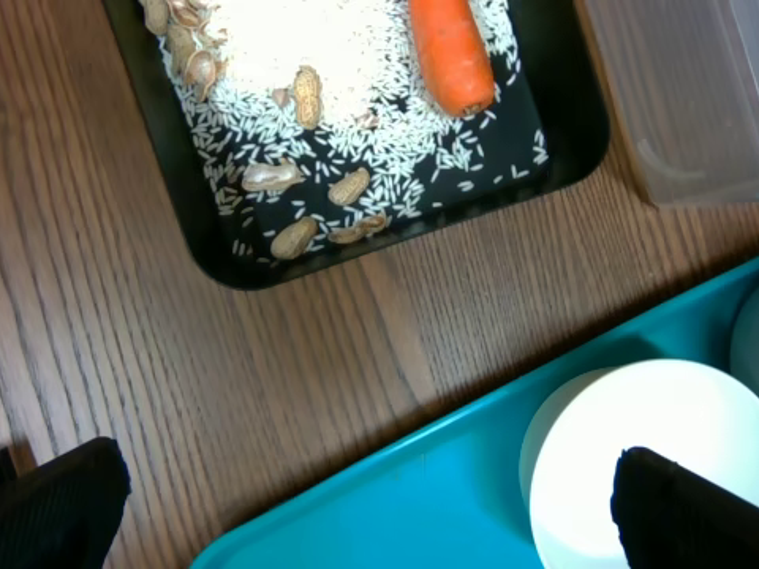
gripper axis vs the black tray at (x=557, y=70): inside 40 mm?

No

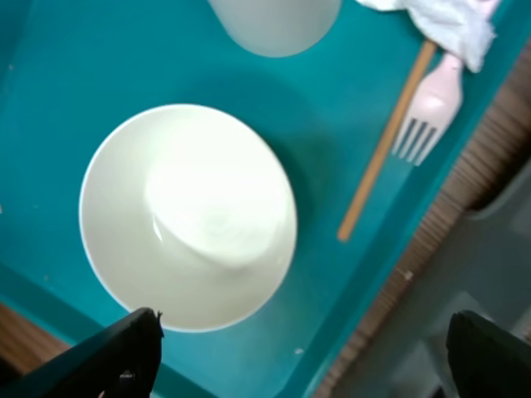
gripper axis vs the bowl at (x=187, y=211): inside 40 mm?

No

